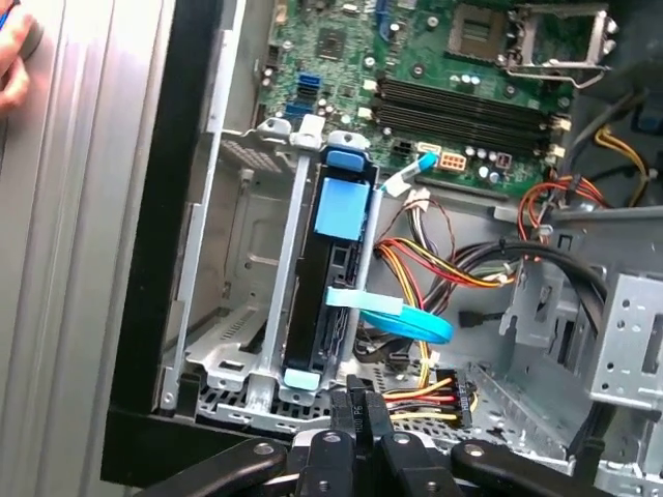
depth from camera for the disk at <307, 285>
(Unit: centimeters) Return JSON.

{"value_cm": 19.7}

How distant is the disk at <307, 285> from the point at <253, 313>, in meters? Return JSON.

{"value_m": 0.143}

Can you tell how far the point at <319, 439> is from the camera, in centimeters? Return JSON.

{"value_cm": 11.0}

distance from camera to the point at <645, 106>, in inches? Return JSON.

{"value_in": 12.9}

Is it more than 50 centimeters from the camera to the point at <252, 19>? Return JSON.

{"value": false}

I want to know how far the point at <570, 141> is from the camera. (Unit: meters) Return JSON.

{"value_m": 0.330}

